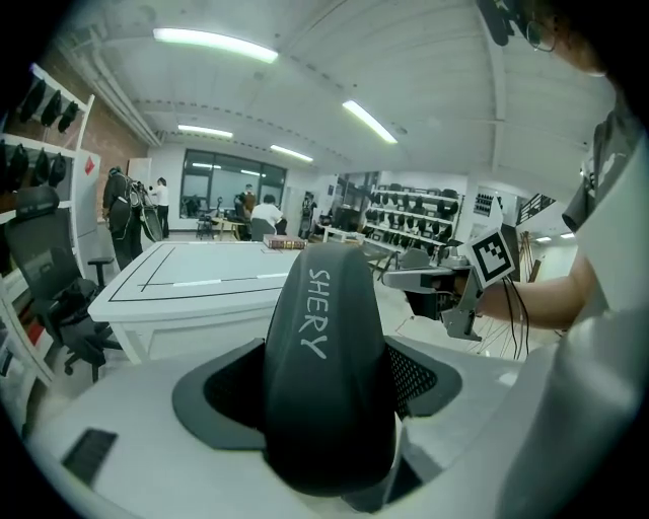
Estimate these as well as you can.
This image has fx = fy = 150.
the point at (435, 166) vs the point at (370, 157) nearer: point at (435, 166)
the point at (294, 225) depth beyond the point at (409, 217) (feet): 9.0
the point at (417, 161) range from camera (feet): 10.0
